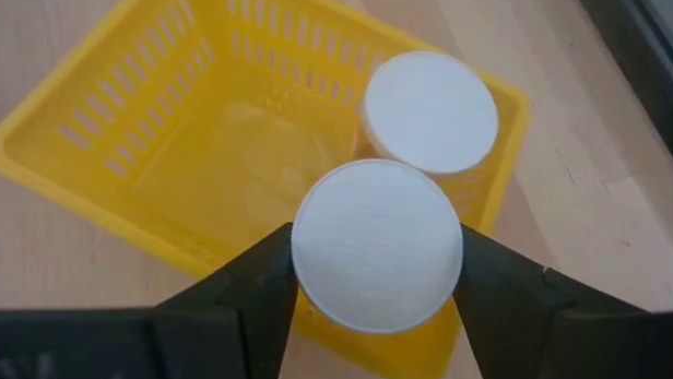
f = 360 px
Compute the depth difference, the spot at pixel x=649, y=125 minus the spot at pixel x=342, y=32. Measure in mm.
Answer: 65mm
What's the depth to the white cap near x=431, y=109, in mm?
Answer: 112mm
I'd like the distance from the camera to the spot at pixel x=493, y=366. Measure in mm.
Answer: 79mm
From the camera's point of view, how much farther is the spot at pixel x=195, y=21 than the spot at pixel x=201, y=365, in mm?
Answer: 109mm
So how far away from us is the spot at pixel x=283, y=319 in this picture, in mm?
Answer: 92mm
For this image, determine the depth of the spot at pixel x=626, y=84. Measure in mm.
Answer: 216mm
